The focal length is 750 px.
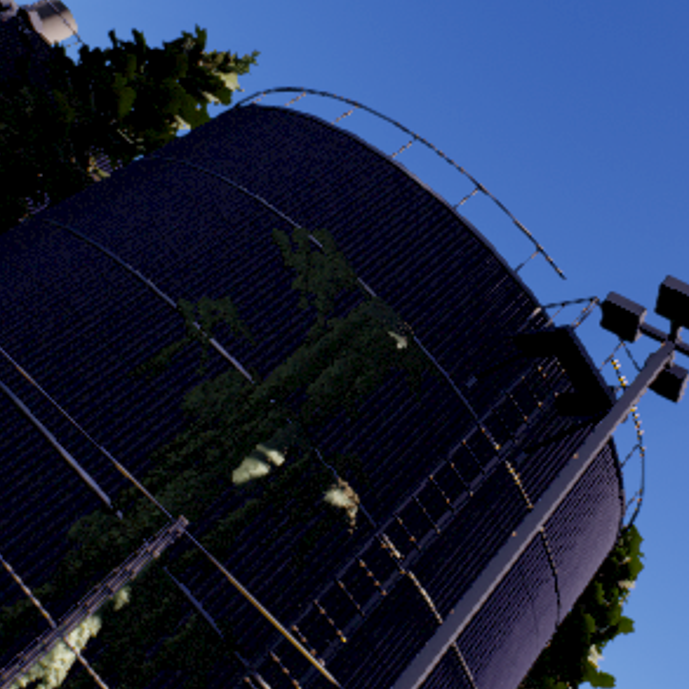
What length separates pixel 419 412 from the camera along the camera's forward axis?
15564 mm

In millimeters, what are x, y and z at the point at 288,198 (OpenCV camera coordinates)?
(-1217, -3343, 17139)

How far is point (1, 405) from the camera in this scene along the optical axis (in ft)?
47.2

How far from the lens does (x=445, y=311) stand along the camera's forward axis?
16.3 m

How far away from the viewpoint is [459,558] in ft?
51.8

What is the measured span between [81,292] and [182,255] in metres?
2.03

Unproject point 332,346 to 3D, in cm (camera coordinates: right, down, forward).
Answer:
(-16, 0, 1535)

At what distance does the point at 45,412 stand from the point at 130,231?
14.9 feet

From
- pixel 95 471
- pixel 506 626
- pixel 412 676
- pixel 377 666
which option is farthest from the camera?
pixel 506 626

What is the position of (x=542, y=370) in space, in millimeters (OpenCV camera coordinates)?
(4553, 575, 16940)

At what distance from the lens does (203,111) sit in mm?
25835

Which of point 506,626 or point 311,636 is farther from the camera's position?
point 506,626

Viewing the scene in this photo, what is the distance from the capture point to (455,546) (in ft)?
51.6

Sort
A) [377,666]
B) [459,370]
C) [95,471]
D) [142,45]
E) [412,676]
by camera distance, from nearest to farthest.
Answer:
[412,676], [95,471], [377,666], [459,370], [142,45]

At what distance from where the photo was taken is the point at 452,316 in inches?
643

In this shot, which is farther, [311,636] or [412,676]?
[311,636]

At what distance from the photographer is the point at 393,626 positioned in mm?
15034

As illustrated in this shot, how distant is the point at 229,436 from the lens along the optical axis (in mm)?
14340

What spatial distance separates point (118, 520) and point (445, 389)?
21.3ft

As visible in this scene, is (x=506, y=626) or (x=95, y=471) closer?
(x=95, y=471)

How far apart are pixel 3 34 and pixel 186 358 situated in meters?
20.5

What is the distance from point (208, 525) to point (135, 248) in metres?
6.15

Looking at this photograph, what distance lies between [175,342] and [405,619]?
6892mm
